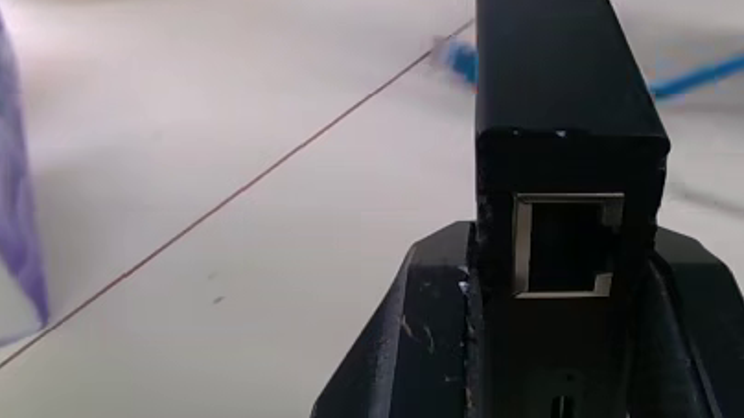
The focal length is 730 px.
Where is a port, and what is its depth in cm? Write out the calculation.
Pixel: (566, 232)
Edges: (516, 246), (616, 246)
Apparent span = 616 - 516 = 100 px
Physical span ≈ 1.1 cm
Depth = focal length × physical span / apparent span = 730 × 1.1 / 100 = 8.0 cm
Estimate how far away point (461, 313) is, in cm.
7.2
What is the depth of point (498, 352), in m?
0.086
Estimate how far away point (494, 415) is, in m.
0.090
